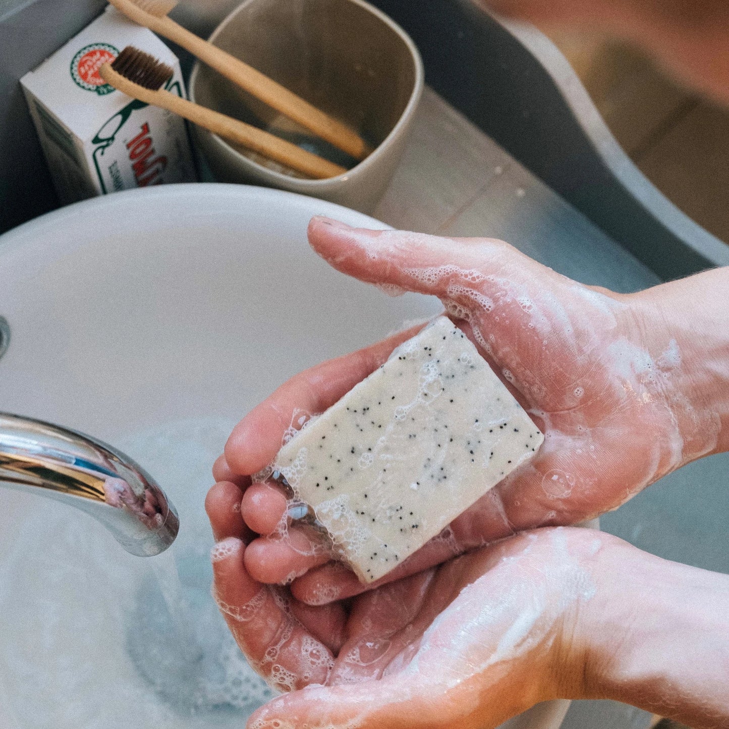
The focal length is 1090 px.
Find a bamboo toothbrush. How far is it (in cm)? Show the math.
Location: (152, 92)
Opposite edges: (103, 63), (335, 175)
Span in pixels = √((335 - 103)² + (175 - 63)²) = 258 px
Actual span ≈ 11.0 cm
Distance = focal length · actual span / span in pixels = 1090 · 11.0 / 258 = 46.5 cm
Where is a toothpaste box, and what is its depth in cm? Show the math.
Location: (105, 116)
Opposite edges: (73, 38), (134, 186)
Span in pixels = √((134 - 73)² + (186 - 38)²) = 160 px
Actual span ≈ 6.8 cm
Distance = focal length · actual span / span in pixels = 1090 · 6.8 / 160 = 46.3 cm
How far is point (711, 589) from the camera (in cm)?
38.7
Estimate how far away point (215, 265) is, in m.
0.479
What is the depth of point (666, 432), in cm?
44.0
